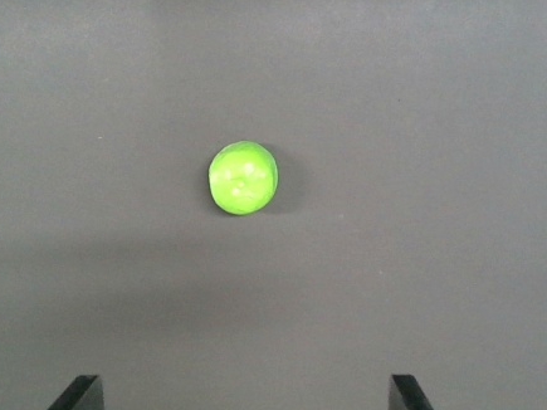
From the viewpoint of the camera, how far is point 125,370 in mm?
623

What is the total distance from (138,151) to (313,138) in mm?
200

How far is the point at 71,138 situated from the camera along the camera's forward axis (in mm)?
555

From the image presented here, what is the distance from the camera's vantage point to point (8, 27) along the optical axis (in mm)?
528

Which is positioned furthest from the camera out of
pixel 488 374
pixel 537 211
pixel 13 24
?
pixel 488 374

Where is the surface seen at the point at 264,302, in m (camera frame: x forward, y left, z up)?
(0.601, 0.011, -0.121)

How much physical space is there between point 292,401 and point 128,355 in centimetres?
22.2

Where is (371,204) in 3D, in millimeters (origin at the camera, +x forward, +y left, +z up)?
(572, -115, 0)

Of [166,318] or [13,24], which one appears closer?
[13,24]

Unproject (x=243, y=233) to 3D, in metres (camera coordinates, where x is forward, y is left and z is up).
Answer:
(0.581, 0.036, -0.034)

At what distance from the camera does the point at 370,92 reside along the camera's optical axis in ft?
1.782

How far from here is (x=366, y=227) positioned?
0.579 m

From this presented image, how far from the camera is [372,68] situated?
0.537 meters

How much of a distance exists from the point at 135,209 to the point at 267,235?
0.159 meters

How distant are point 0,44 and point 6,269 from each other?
0.265m

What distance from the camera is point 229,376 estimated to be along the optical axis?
0.625m

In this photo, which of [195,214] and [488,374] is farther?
[488,374]

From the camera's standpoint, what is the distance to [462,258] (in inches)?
23.11

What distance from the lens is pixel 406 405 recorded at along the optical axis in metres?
0.126

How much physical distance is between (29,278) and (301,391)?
374mm

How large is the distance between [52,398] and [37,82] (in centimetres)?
40.6

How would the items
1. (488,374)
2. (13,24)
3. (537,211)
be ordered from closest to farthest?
(13,24), (537,211), (488,374)
